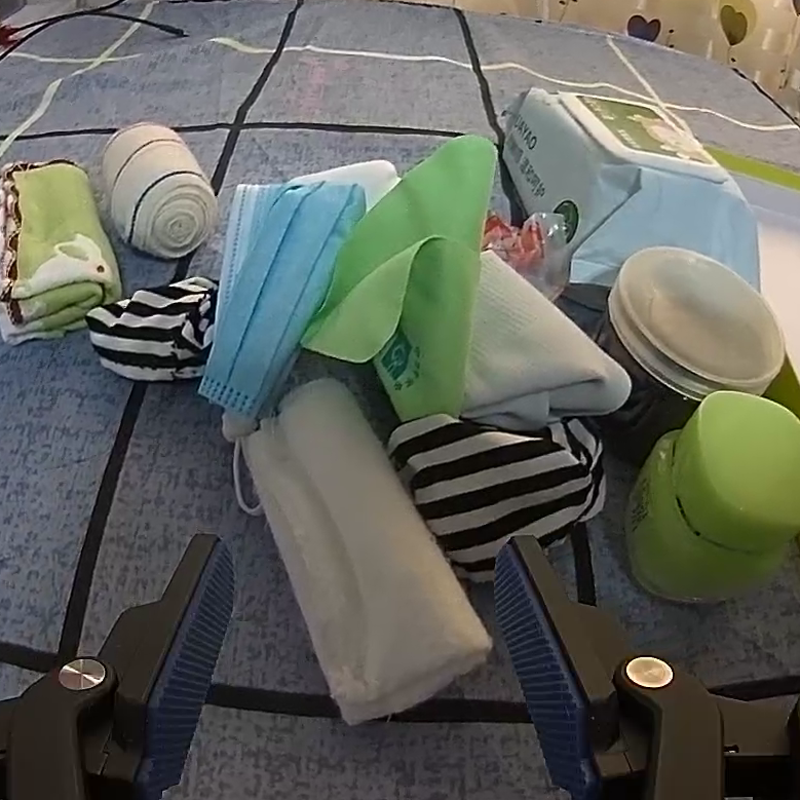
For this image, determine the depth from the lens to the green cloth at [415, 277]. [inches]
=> It's about 7.0 inches away.
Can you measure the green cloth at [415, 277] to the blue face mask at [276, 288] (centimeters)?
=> 4.8 centimeters
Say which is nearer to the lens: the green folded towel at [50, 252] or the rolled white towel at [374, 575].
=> I'd say the rolled white towel.
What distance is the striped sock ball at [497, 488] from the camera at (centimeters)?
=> 17.8 centimeters from the camera.
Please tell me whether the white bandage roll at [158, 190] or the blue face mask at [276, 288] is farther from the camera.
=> The white bandage roll.
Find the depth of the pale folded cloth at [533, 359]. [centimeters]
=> I'd estimate 19.2 centimeters.
